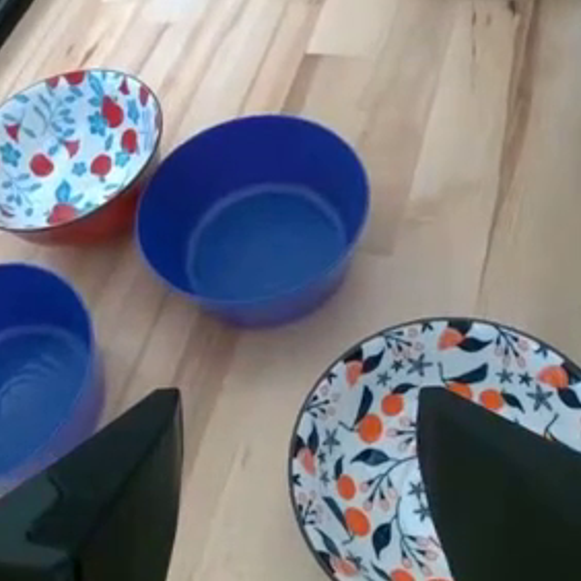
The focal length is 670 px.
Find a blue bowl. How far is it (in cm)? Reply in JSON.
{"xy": [254, 196], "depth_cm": 39.1}
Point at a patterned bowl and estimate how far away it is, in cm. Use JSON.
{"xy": [355, 474], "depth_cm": 28.3}
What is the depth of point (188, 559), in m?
0.298
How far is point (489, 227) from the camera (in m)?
0.353
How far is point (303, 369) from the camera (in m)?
0.333
